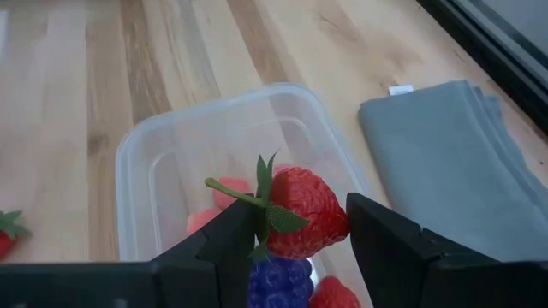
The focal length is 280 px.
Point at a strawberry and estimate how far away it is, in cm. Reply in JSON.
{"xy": [300, 215], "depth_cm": 9.7}
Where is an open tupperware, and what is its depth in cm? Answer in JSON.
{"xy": [163, 172], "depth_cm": 24.1}
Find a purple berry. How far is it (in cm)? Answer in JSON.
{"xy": [282, 287], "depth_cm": 15.1}
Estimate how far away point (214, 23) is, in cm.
33.6
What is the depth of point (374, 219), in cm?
8.1
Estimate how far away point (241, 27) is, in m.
0.331
